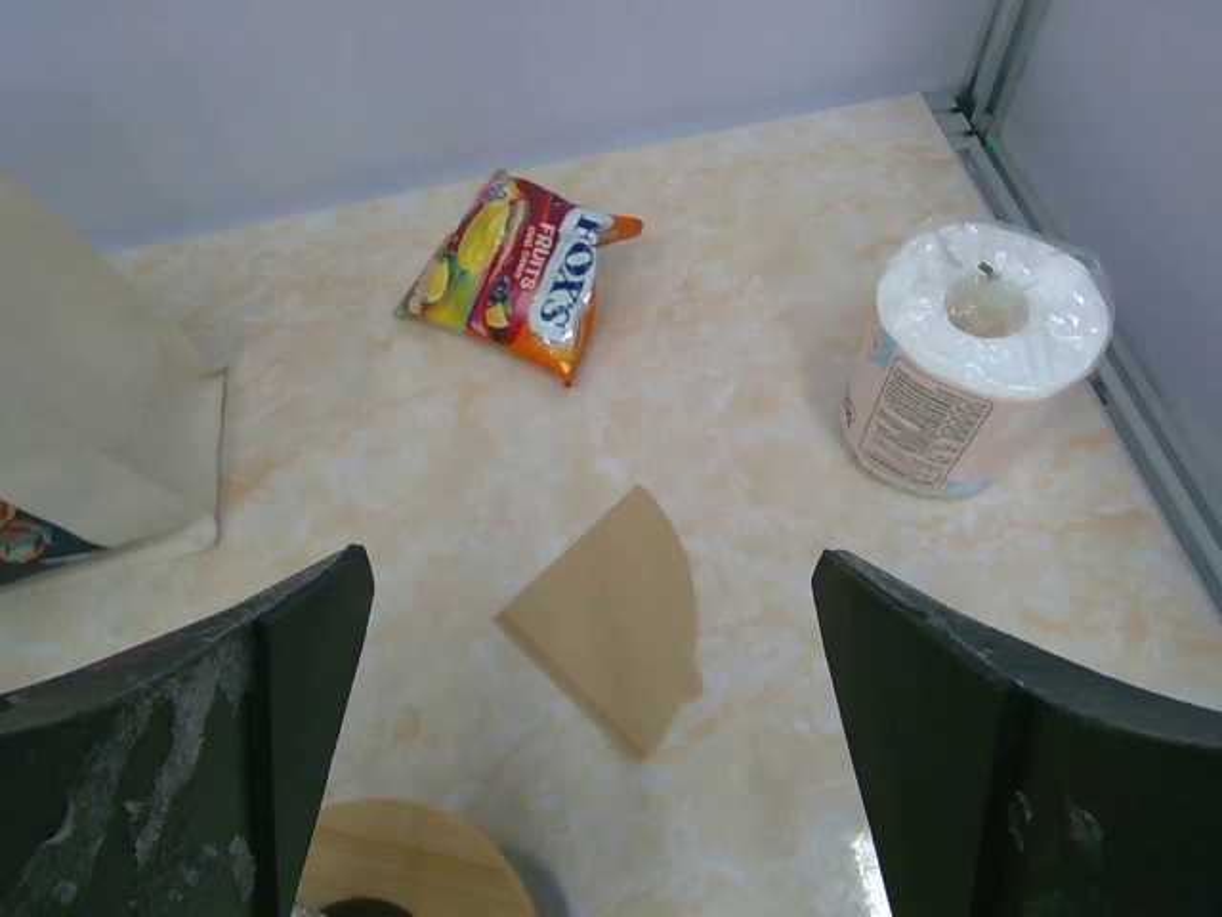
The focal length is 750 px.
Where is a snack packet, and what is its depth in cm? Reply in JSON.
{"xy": [506, 281], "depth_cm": 49.5}
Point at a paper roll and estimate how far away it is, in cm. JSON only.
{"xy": [990, 323], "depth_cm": 35.9}
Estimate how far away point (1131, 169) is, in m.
0.480
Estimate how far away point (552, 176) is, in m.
0.604
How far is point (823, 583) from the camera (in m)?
0.146
